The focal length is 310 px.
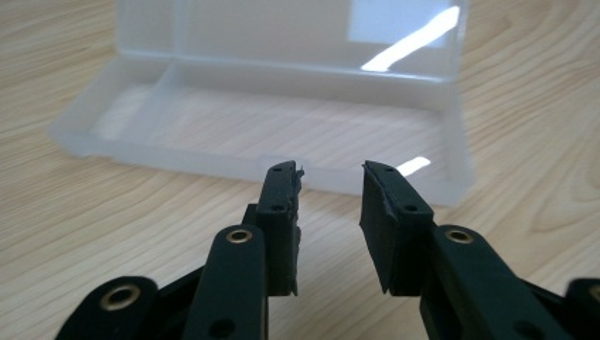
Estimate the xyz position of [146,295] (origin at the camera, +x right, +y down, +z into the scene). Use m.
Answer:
(-0.028, 0.023, 0.056)

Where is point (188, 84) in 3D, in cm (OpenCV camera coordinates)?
(-7.6, -5.9, 21.1)

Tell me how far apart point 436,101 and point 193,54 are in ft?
0.556

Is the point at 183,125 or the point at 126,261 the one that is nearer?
the point at 126,261

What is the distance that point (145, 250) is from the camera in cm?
14.1

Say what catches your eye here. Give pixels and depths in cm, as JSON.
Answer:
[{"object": "box", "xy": [283, 121], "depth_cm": 18.7}]

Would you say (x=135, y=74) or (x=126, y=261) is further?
(x=135, y=74)

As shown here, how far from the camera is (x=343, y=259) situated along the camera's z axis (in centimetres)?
13.6

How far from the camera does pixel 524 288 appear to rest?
0.054 m

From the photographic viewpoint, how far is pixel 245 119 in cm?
18.8

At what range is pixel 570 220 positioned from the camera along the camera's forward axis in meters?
0.143

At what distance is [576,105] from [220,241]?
229 millimetres

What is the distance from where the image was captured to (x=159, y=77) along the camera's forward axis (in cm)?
21.5

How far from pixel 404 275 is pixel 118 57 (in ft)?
0.824

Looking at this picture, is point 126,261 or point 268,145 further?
point 268,145

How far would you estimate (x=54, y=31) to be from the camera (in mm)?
255

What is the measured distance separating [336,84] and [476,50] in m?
0.111

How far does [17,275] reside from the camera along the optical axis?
0.446ft
